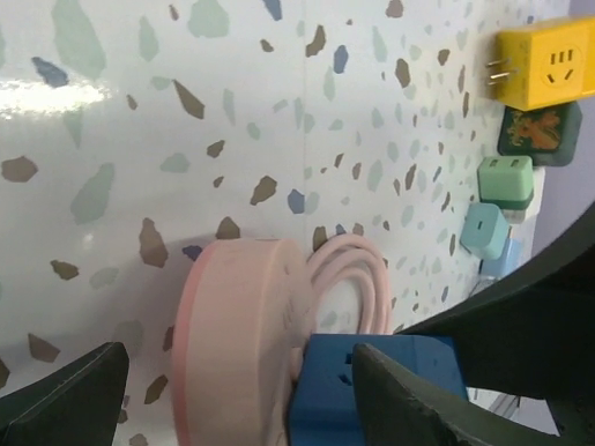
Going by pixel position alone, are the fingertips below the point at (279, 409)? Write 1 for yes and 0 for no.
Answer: 0.
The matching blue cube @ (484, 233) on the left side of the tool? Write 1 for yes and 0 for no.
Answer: 0
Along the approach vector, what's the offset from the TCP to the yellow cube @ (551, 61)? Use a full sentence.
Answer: The approach-axis offset between the TCP and the yellow cube @ (551, 61) is 27.6 centimeters.
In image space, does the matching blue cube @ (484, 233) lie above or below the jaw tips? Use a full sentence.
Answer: The matching blue cube @ (484, 233) appears above the jaw tips in the camera image.
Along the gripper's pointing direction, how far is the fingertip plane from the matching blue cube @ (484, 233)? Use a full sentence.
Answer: The remaining forward travel before the fingers are even with the matching blue cube @ (484, 233) is 22.0 centimeters.
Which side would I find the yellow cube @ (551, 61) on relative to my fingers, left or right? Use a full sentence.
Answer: With respect to the fingers, the yellow cube @ (551, 61) is located on the right.
